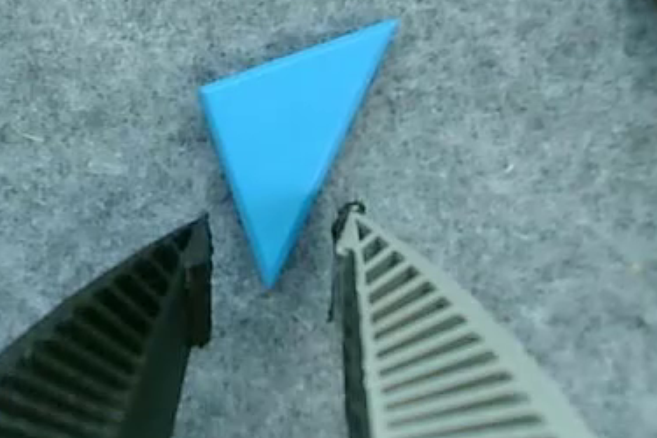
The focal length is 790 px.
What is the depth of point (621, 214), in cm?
12.7
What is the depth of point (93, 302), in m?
0.11
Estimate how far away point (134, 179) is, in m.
0.14
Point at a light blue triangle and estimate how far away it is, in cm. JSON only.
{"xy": [277, 118], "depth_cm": 12.8}
